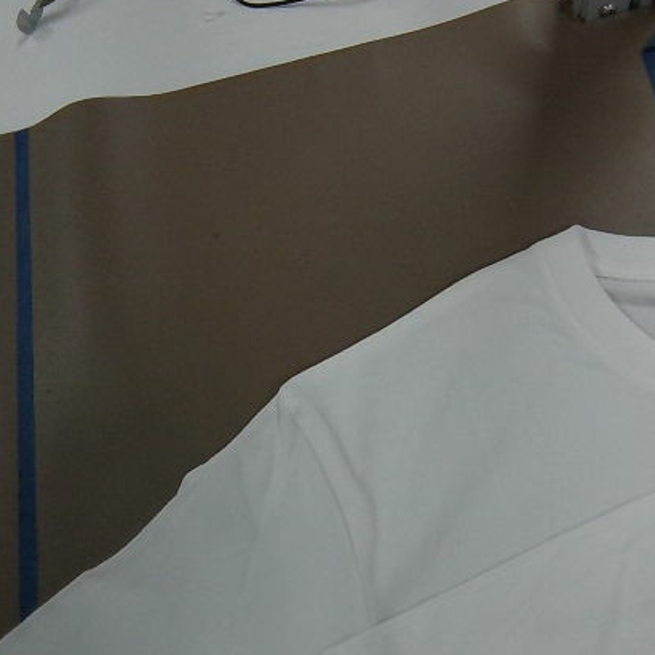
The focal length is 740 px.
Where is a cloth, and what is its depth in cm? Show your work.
Pixel: (574, 381)
Edge pixels: (332, 358), (458, 584)
Apparent size = sqrt((458 - 332)**2 + (584 - 358)**2) = 259 px
Real size ~ 13.3 cm
Depth = focal length * real size / apparent size = 740 * 13.3 / 259 = 38.0 cm
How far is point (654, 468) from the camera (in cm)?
35.8
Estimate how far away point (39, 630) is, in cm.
37.1
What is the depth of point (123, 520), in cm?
38.7
